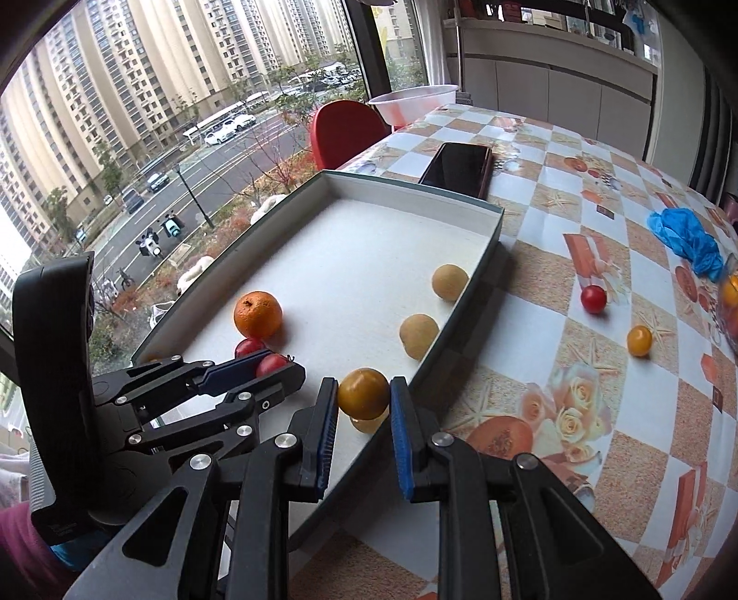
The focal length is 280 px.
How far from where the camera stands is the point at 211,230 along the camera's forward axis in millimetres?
1810

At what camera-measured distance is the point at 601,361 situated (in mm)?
147

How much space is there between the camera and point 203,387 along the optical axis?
0.478ft

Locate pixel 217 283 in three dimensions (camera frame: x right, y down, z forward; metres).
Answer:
(-0.140, -0.031, 0.249)

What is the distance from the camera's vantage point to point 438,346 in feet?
0.552

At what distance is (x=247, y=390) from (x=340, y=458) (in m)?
0.067

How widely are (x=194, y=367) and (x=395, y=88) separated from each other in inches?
61.32

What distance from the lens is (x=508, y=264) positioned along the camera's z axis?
0.704 feet

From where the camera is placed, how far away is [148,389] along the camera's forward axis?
0.124 m

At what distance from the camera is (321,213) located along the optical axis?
304mm

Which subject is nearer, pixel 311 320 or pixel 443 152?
pixel 311 320

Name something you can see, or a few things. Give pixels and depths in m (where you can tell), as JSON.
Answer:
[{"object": "black phone", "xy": [459, 166], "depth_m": 0.306}, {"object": "white basin", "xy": [413, 99], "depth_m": 0.804}, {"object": "yellow tomato", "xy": [639, 340]}, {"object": "yellow-orange tomato", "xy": [363, 393], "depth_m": 0.109}, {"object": "blue glove", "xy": [687, 240]}, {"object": "red tomato", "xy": [593, 298], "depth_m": 0.159}]

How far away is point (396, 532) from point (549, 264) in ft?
0.766

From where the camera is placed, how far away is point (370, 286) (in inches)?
8.86

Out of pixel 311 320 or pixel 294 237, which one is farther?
pixel 294 237

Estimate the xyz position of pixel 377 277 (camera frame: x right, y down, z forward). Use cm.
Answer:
(1.2, -3.1, 22.9)

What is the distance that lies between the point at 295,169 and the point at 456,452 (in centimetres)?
240.4

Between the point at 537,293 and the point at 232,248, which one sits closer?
the point at 537,293
